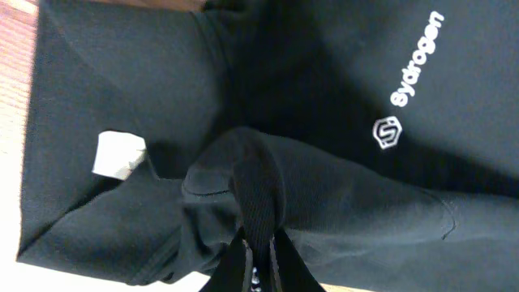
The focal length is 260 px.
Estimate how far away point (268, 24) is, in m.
0.158
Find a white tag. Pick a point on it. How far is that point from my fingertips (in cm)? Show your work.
Where the fingertips would meet: pixel (258, 239), depth ≈ 9.5 cm
White tag: pixel (117, 154), depth ≈ 16.5 cm
Ahead = object depth − fingertip depth = 16.5 − 9.5 = 7.0 cm
Right of the fingertips ≈ -8.9 cm
Down from the fingertips ≈ -2.9 cm
Distance = √(ahead² + right² + down²) = √(7.0² + (-8.9)² + (-2.9)²) = 11.7 cm
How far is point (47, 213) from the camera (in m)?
0.163
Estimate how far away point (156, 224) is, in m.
0.175
